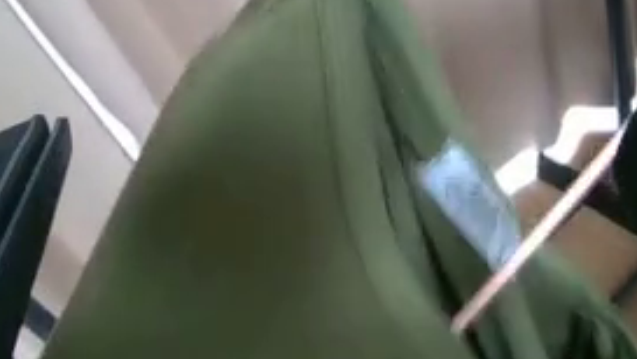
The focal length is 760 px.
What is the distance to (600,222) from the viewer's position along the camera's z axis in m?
1.367

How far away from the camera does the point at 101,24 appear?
74.4 cm

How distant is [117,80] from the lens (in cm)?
79.2

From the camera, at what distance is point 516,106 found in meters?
1.319

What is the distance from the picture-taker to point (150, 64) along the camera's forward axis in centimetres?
84.4
